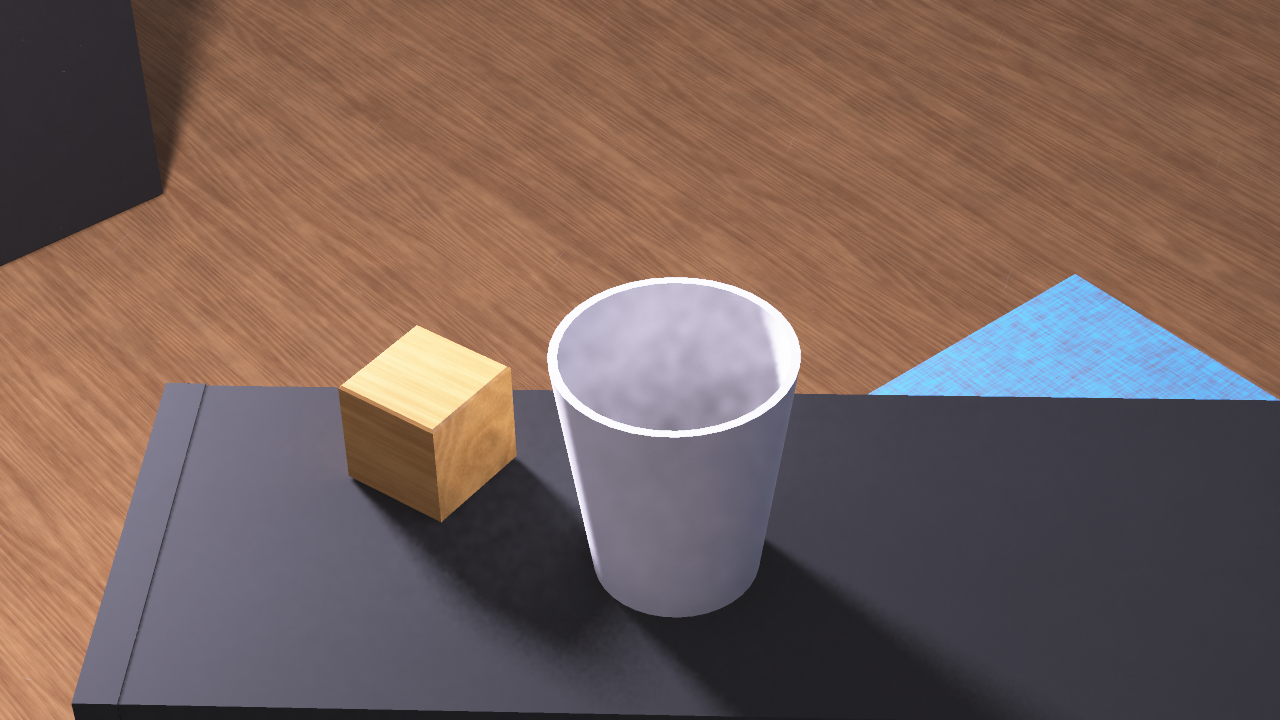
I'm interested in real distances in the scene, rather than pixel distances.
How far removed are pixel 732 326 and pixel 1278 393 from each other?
1991mm

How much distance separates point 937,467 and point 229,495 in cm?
24.3

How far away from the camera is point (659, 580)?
805 millimetres

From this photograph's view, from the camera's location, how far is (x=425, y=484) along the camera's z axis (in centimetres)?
84.8

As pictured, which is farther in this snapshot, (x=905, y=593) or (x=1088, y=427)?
(x=1088, y=427)

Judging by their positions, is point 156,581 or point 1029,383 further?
point 1029,383

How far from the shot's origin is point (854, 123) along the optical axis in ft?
10.19

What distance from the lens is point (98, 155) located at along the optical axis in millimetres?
2923

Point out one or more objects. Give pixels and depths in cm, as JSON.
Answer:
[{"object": "cup", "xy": [682, 486], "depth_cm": 77.1}]

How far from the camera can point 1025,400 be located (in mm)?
899

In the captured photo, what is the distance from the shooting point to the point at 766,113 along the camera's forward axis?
123.13 inches

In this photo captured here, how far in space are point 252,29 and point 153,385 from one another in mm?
723

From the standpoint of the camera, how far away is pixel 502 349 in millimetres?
2779

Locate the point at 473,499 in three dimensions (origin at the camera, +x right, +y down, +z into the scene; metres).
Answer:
(-0.057, 0.047, 0.864)

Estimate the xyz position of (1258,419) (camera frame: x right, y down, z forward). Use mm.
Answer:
(217, 21, 889)

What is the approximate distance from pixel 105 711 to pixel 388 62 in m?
2.49

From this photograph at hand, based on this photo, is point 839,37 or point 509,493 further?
point 839,37

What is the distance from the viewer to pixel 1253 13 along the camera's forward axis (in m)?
3.29
